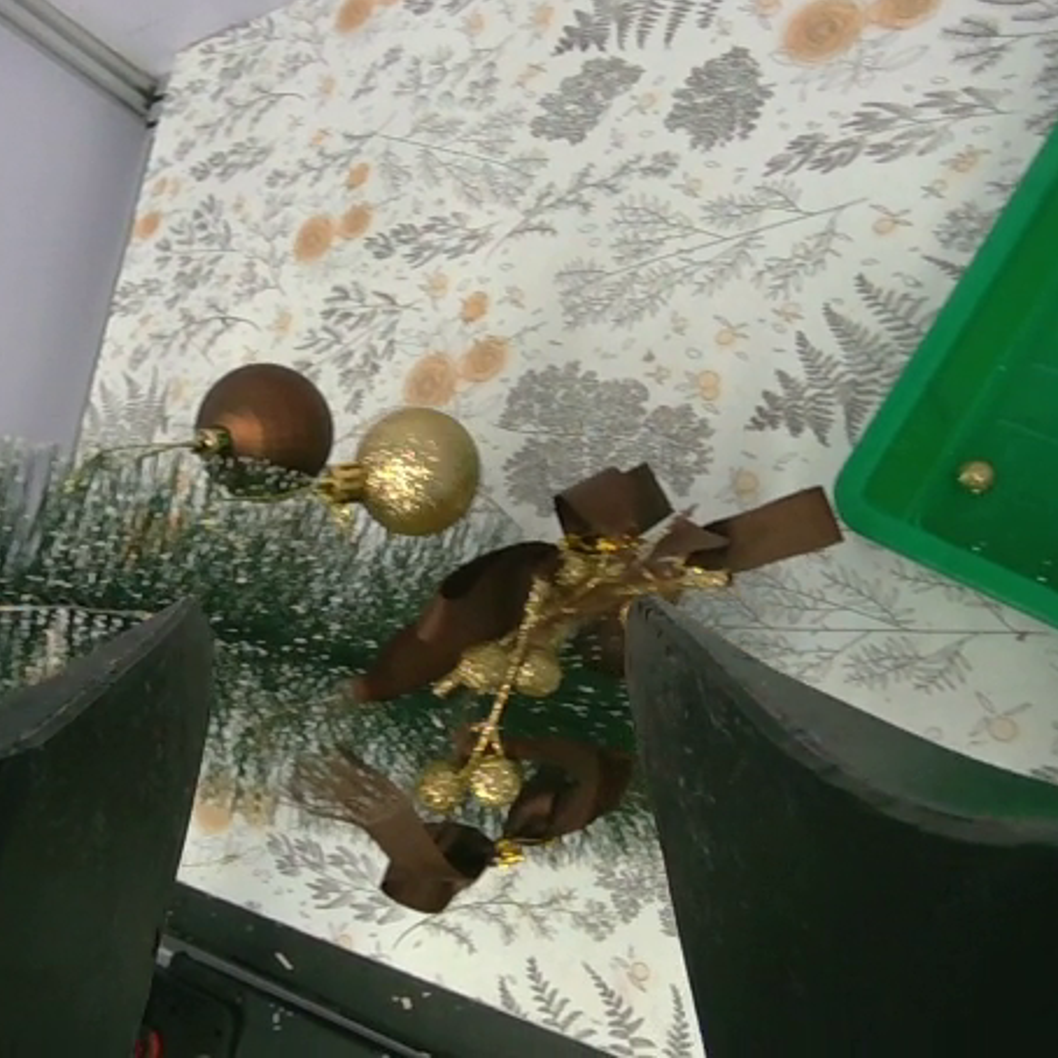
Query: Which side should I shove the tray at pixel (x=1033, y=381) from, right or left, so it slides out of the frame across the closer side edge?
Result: left
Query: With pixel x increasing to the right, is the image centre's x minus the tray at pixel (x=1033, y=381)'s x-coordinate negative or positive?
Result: negative
